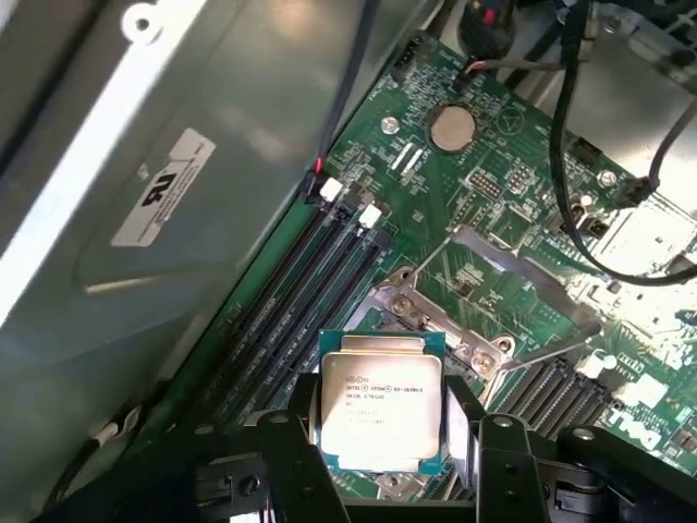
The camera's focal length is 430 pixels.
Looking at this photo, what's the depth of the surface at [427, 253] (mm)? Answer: Approximately 201 mm.
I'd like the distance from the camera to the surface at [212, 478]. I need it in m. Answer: About 0.094 m from the camera.
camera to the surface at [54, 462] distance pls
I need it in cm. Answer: Somewhere near 15.7 cm.
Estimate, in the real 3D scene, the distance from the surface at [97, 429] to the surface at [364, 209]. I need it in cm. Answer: About 14.6 cm.
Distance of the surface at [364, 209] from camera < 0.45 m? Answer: Yes.
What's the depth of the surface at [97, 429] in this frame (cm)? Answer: It's about 17.7 cm away.
